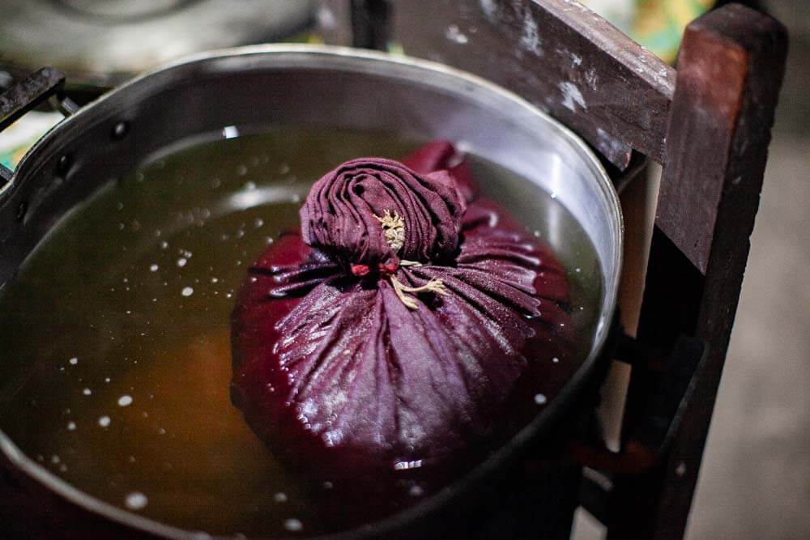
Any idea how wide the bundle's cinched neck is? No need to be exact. 92 millimetres
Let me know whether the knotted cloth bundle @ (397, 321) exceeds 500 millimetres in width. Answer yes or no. no
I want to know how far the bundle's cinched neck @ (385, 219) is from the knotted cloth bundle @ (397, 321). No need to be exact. 60 millimetres
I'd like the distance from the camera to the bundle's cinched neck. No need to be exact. 718 millimetres
